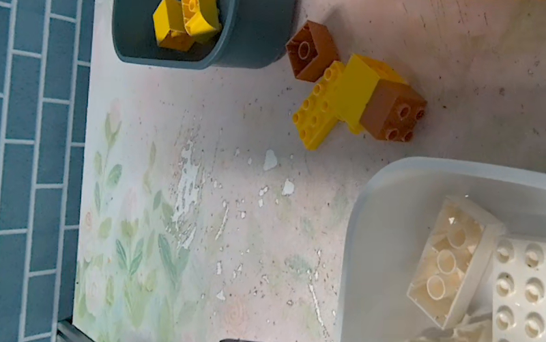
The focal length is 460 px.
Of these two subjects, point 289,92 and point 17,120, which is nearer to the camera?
point 289,92

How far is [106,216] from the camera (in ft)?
2.475

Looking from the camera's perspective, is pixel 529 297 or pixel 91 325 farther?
pixel 91 325

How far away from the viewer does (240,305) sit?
47.1 cm

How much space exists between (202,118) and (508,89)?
0.363 meters

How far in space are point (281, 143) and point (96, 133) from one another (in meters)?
0.463

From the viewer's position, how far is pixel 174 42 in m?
0.546

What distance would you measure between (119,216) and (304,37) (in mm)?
435

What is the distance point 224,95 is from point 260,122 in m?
0.071

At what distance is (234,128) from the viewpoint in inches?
19.27

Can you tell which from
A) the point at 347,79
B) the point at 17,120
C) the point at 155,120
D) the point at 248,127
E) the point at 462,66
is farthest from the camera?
the point at 17,120

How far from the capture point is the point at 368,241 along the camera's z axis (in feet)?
0.865

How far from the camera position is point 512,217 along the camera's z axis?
0.238 m

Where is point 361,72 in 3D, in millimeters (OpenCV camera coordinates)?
(59, -61, 301)

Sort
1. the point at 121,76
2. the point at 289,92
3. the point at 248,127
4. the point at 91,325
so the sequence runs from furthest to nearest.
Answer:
the point at 91,325, the point at 121,76, the point at 248,127, the point at 289,92

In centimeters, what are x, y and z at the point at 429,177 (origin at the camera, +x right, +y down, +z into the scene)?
(8.2, 0.4, 23.3)

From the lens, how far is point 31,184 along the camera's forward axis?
0.863 metres

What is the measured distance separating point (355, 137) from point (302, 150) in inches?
2.53

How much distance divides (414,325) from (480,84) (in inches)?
5.81

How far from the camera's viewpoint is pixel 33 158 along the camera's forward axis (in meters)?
0.861

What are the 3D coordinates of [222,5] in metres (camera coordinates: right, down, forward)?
(-0.048, -0.162, 0.508)

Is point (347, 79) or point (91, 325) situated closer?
point (347, 79)

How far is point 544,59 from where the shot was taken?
0.224 meters
